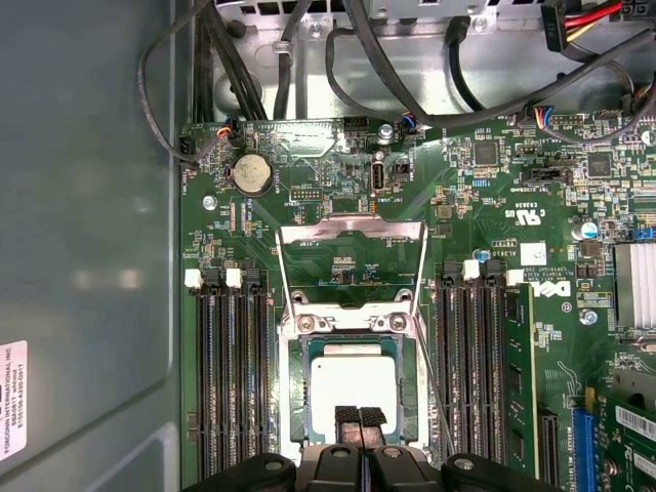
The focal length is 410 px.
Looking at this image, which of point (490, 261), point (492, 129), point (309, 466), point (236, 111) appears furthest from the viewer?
point (236, 111)

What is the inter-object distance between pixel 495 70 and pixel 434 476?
21.6cm

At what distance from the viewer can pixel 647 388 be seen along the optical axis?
0.534ft

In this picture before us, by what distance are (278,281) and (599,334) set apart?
0.166m

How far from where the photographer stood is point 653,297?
195 mm

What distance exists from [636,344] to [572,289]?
41mm

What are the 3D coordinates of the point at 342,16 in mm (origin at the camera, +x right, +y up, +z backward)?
(9, 133, -227)

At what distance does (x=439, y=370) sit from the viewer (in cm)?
20.6

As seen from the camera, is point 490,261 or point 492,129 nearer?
point 490,261

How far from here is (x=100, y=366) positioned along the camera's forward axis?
0.149 m

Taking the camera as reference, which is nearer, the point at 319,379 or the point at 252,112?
the point at 319,379

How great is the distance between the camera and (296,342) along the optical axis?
209 mm

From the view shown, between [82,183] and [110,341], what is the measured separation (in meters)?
0.060

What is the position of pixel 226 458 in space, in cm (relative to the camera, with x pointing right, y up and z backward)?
(-5.2, -10.6, -20.8)

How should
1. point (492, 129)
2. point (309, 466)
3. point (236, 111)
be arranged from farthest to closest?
point (236, 111)
point (492, 129)
point (309, 466)

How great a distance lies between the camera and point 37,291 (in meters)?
0.119

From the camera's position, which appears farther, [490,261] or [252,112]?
[252,112]

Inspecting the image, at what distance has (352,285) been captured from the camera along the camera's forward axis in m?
0.212

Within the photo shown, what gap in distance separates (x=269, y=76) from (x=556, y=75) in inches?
6.41

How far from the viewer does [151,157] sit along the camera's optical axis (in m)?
0.191

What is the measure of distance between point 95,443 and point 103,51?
0.476 feet

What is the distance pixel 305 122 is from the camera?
0.711ft

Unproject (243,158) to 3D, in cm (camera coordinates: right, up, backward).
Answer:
(-4.3, 4.9, -21.1)
